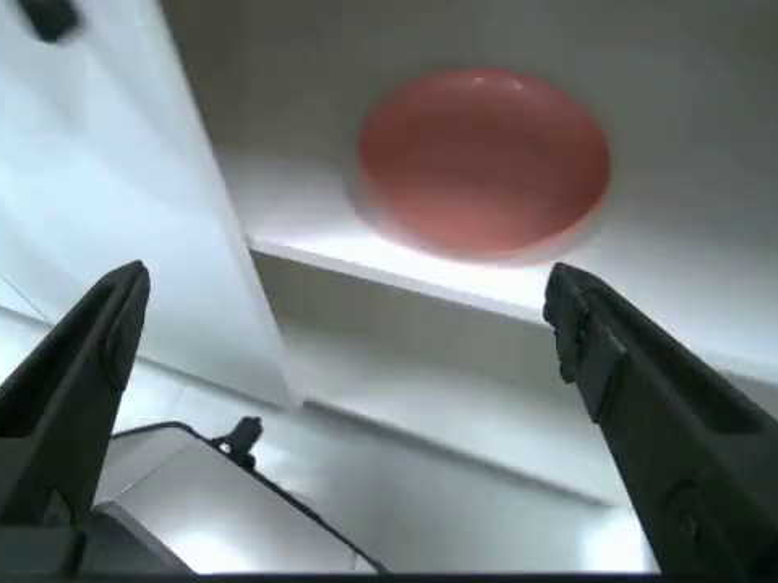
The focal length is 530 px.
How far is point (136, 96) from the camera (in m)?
0.251
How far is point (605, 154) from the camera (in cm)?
31.4
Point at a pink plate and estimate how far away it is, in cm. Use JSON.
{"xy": [483, 148], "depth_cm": 34.7}
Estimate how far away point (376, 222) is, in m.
0.343
